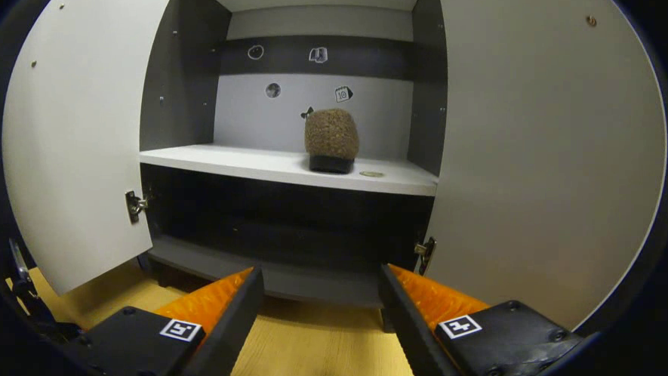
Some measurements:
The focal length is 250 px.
Distance of point (245, 118) from the lens?
=> 0.534 meters.
I need to know: is point (420, 161) over 0.21 meters from the camera?
=> Yes
Estimate depth: point (168, 286).
=> Approximately 0.396 meters.
Of point (380, 231) and point (450, 155), which sits deeper in the scene?
=> Point (380, 231) is the more distant one.
Measure point (450, 155) to point (168, 286), straight line.
=> Somewhere around 0.591 meters.
Tell me the distance from the viewpoint to point (340, 74).
=> It's about 0.488 meters away.
